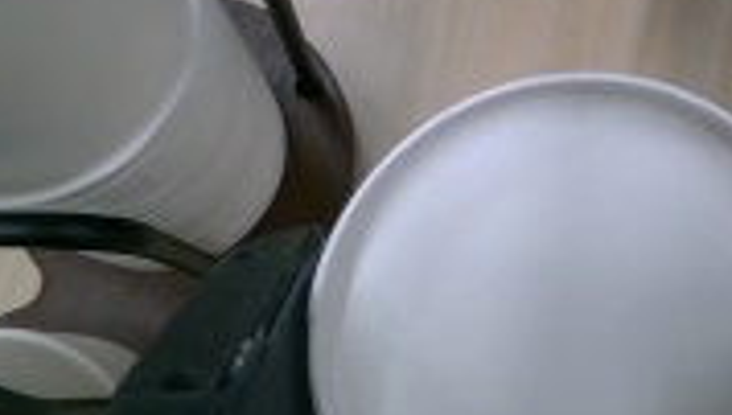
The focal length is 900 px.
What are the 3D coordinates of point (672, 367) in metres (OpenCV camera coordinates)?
(0.029, 0.015, 0.082)

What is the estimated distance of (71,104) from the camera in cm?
16.4

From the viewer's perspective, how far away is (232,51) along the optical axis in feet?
0.73

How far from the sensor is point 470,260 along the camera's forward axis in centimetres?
8.6

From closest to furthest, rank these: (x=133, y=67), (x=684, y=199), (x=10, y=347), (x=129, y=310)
1. (x=684, y=199)
2. (x=133, y=67)
3. (x=10, y=347)
4. (x=129, y=310)

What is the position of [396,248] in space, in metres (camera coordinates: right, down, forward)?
(0.003, 0.004, 0.088)

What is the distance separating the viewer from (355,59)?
30.1 cm

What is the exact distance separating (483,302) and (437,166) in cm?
1.4

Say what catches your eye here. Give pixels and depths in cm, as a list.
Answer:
- white cup [590, 351]: 8.4 cm

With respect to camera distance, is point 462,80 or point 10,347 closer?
point 10,347

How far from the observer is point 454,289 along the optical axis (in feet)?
0.28

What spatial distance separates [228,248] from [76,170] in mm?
101

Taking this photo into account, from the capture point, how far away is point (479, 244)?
0.09 metres

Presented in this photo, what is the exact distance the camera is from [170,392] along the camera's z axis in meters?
0.07

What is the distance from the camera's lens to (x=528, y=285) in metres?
0.09

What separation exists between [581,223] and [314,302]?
0.089 feet

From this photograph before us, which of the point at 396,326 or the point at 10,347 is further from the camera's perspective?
the point at 10,347
